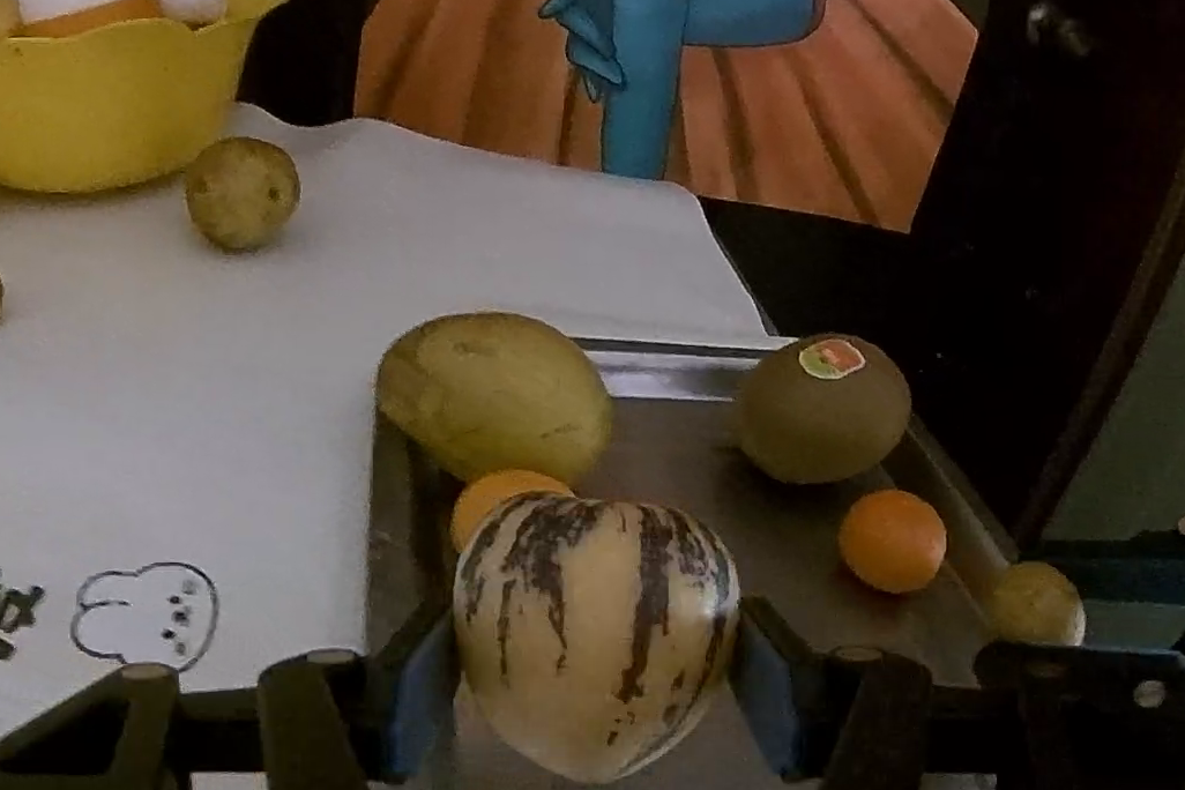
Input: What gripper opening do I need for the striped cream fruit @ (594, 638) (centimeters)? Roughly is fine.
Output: 5 centimeters
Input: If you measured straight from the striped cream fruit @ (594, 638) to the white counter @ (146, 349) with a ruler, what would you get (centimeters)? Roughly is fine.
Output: 24 centimeters
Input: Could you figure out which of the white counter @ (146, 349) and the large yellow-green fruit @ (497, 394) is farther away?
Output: The white counter
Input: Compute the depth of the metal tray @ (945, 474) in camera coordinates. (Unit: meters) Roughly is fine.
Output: 0.29 meters
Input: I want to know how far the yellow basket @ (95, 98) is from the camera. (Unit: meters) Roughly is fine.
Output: 0.34 meters
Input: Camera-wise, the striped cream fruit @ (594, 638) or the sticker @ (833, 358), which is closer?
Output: The striped cream fruit
